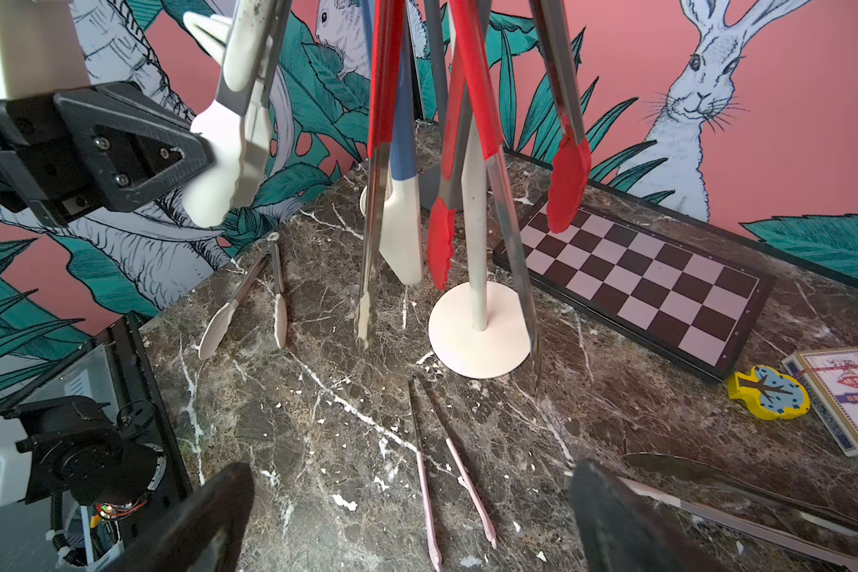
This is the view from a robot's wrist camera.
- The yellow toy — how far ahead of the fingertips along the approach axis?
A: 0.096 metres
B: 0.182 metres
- B: 0.182 metres
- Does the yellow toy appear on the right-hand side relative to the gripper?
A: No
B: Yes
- B: Yes
